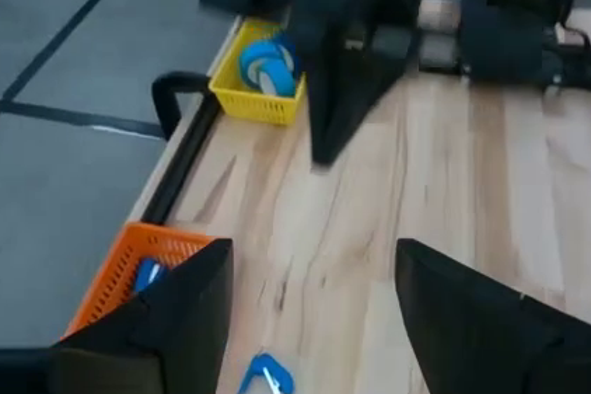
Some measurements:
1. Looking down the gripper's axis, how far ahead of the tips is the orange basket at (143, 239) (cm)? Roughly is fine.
30 cm.
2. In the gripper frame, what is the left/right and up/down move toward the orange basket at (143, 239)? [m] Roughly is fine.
Left by 0.14 m / down by 0.15 m.
